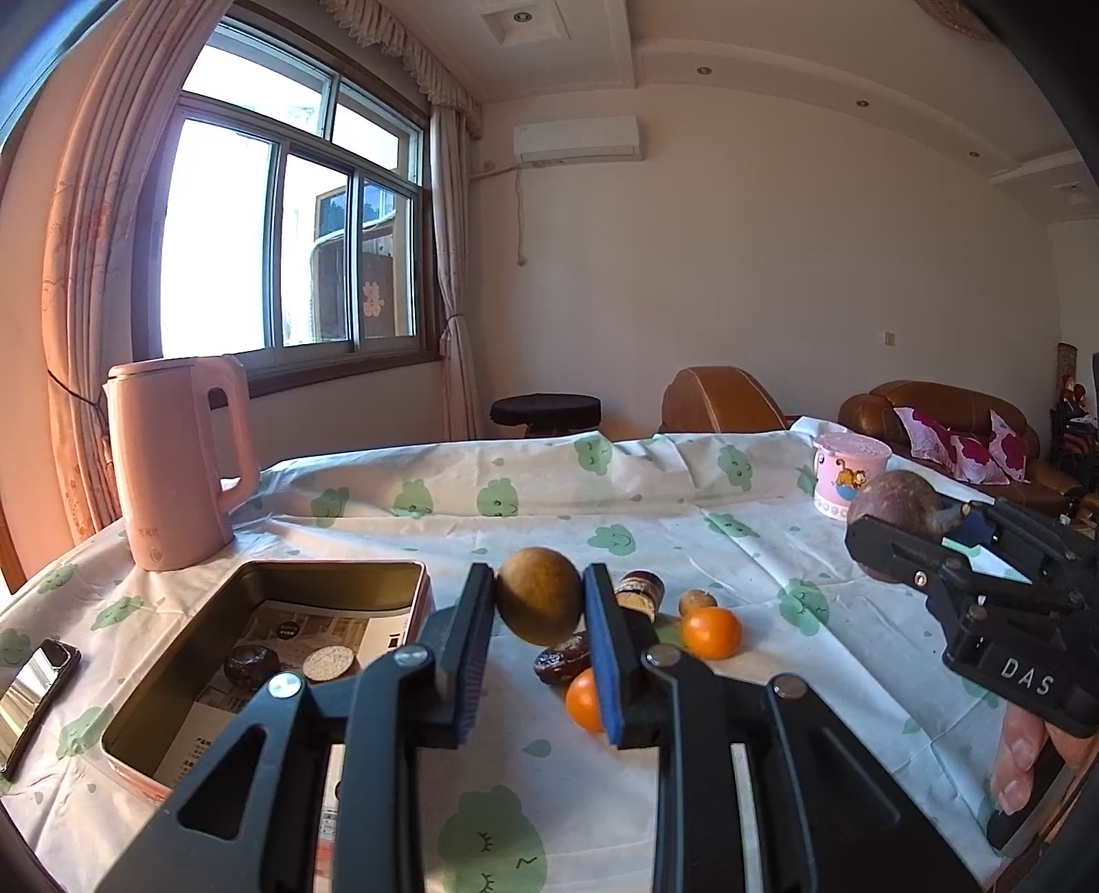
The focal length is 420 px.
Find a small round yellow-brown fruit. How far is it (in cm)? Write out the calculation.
Position in the image: (540, 590)
Edge pixels: (539, 547), (539, 645)
Apparent span = 645 - 547 = 98 px
True span: about 2.8 cm
Depth = focal length * true span / apparent span = 420 * 2.8 / 98 = 12.0 cm
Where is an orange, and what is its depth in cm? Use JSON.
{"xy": [711, 630], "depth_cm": 21.9}
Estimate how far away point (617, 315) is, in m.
2.40
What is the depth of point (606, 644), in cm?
8.3
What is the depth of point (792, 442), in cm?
50.3
